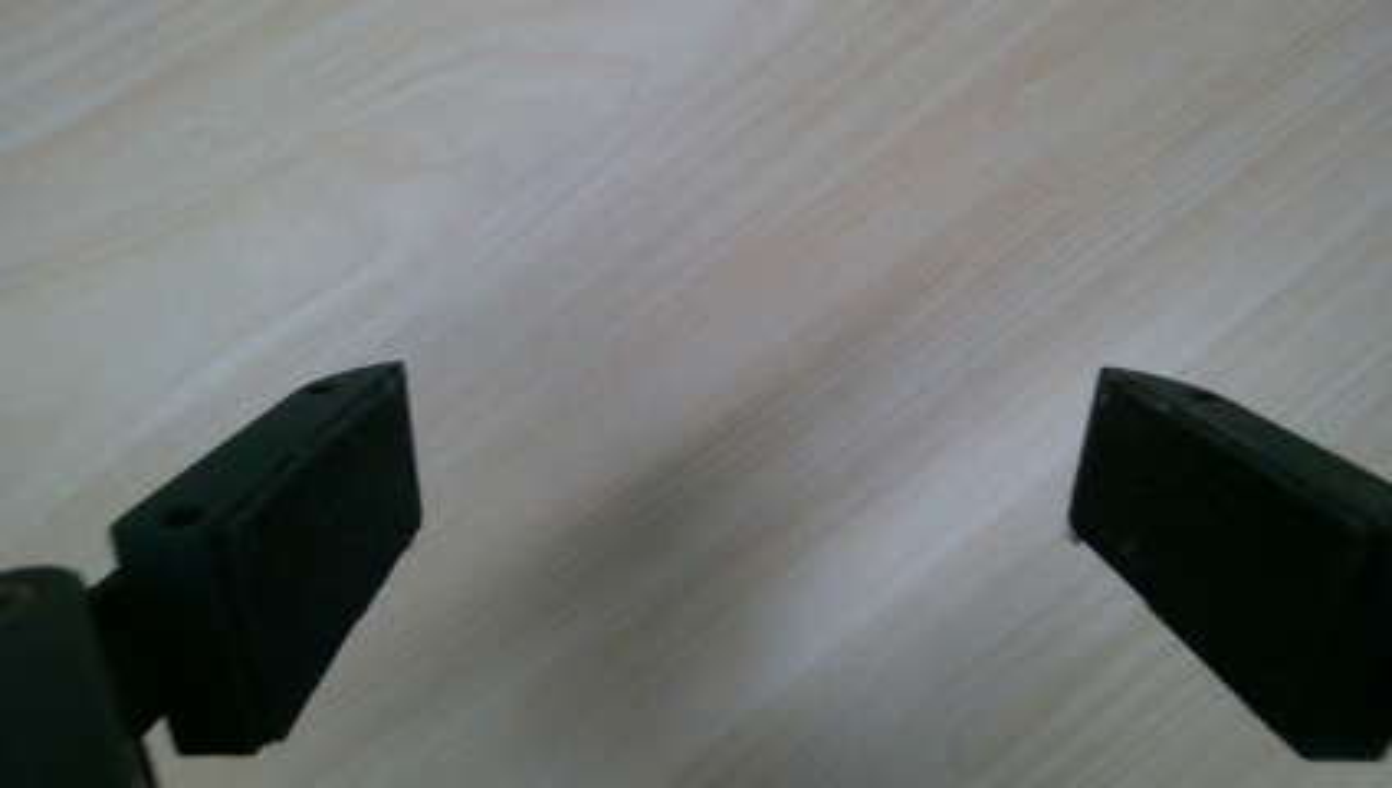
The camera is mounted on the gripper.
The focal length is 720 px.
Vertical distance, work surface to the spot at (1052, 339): 0 inches
